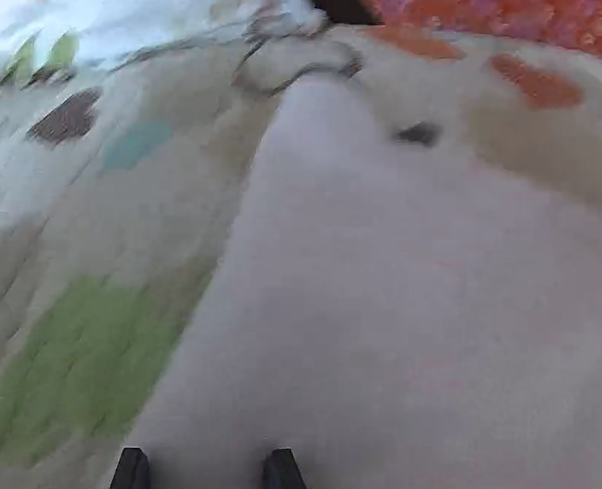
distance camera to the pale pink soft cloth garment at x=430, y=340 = 0.15 m
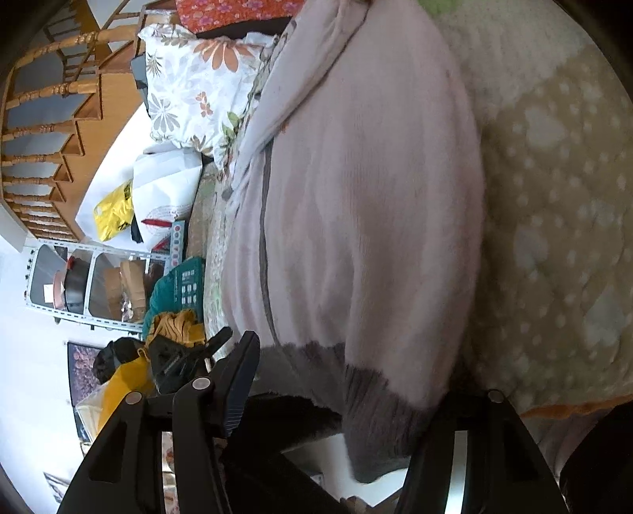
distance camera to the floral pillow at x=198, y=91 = 0.46 m
